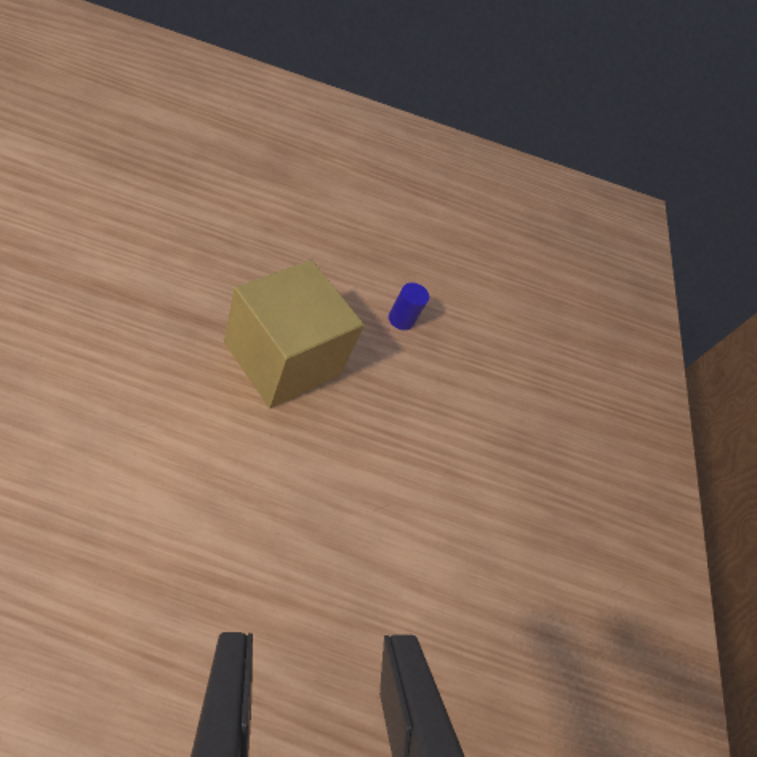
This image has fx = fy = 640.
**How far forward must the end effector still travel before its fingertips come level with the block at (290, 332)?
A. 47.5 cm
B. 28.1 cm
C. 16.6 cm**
B

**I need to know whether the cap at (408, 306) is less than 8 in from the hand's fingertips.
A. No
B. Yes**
A

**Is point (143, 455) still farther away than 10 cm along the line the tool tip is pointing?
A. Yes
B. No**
A

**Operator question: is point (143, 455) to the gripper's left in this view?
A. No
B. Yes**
B

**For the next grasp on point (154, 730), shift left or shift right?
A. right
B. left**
B

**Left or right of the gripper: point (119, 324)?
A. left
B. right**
A

